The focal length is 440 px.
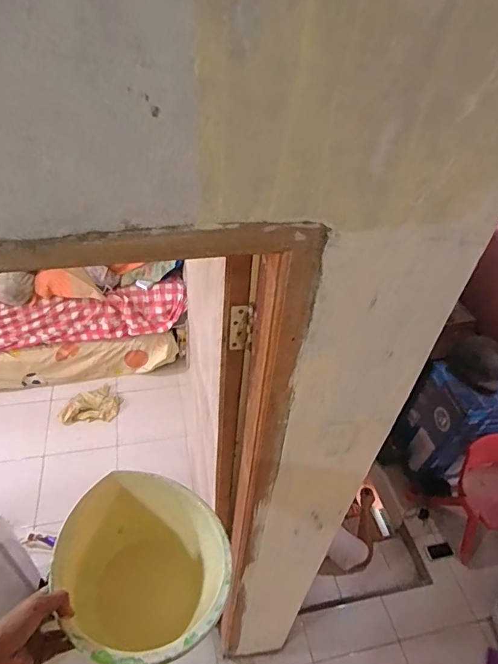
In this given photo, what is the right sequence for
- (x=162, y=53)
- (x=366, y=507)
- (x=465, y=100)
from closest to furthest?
(x=162, y=53) < (x=465, y=100) < (x=366, y=507)

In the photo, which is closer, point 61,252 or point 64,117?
point 64,117

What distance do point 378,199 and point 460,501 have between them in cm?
216.4

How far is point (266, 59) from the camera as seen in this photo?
362 millimetres

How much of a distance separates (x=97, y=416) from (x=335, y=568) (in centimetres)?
150.1

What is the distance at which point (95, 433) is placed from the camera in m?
2.46

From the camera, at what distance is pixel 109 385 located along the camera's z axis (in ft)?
8.70

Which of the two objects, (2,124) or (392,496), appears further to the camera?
(392,496)

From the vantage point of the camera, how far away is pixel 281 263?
52.6 centimetres

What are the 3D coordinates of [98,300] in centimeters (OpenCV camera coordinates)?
(-83.9, -17.6, 241.0)

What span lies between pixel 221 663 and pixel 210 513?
1.58 metres

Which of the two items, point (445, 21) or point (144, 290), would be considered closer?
point (445, 21)

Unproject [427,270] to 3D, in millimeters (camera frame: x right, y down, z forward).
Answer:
(232, -79, 571)

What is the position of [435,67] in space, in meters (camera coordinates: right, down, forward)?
(0.168, -0.239, 0.397)

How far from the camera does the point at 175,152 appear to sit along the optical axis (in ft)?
1.30

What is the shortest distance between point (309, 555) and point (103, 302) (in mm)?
1762

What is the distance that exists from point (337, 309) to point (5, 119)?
0.42 metres

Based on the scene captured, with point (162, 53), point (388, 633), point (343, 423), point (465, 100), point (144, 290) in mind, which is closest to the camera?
point (162, 53)

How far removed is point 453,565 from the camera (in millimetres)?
2113

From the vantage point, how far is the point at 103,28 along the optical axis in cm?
32.4

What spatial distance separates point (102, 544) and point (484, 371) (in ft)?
6.03

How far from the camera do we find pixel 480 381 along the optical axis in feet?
6.46

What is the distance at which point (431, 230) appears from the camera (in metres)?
0.53
